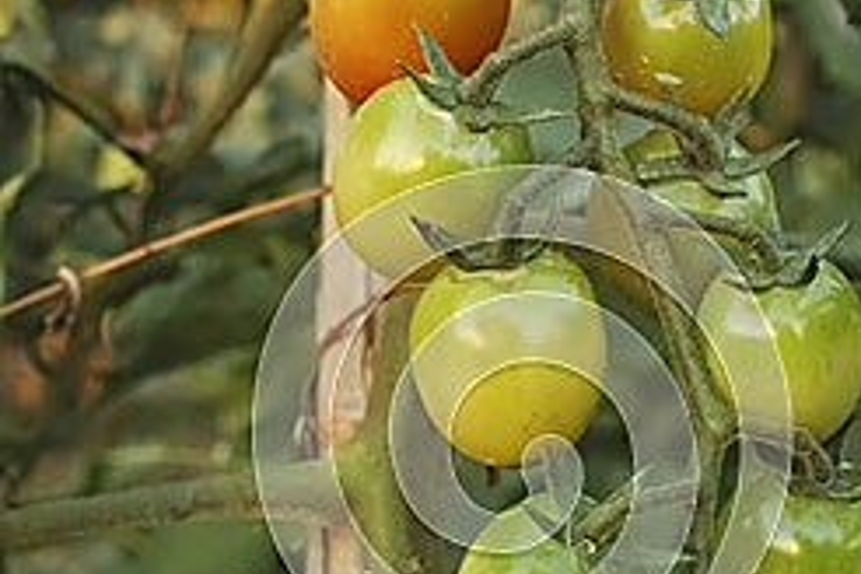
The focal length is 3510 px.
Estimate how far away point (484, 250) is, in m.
0.448
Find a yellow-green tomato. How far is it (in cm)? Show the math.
Position in the image: (509, 355)
Opposite edges: (456, 446), (561, 253)
Apparent size = √((561 − 456)² + (446 − 253)²) = 220 px
Actual size ≈ 2.8 cm
Depth = focal length × actual size ÷ apparent size = 3510 × 2.8 ÷ 220 = 44.7 cm
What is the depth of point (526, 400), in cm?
44.7
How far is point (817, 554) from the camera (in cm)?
45.3
